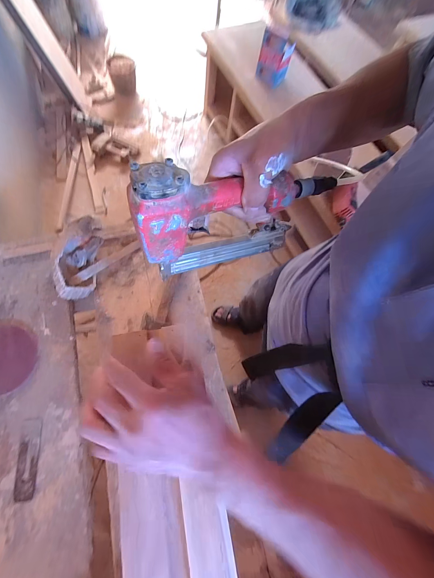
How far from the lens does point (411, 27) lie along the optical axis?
1607 millimetres

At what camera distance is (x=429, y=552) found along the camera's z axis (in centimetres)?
23.2

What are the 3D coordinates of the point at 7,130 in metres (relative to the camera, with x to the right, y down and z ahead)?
(-1.237, -0.934, 1.335)

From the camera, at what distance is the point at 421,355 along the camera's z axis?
8.59 inches

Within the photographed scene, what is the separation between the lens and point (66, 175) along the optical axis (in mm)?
1578

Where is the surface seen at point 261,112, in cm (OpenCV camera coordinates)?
(26.2, -109.5, 152.6)

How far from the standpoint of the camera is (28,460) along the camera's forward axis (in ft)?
1.805

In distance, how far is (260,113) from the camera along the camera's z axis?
1533 mm

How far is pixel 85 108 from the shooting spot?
1781 mm

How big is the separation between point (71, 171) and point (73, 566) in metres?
1.908

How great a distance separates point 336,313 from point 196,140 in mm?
1915

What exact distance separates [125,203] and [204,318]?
1.230 meters

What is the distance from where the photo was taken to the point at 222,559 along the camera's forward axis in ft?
0.868

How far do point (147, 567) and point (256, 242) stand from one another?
409 millimetres

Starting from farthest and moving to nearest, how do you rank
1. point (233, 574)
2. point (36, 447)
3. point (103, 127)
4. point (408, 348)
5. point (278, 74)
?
point (103, 127)
point (278, 74)
point (36, 447)
point (233, 574)
point (408, 348)

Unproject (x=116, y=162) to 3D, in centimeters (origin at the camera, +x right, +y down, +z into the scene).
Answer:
(-72.5, -90.2, 168.2)

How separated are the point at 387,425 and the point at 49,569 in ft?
2.316

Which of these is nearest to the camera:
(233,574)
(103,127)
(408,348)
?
(408,348)

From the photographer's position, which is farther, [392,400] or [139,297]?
[139,297]

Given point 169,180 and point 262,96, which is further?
point 262,96

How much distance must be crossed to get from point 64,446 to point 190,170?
5.720 feet

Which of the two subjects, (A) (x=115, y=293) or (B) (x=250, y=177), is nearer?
(B) (x=250, y=177)

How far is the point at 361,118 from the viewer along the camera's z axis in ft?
1.014
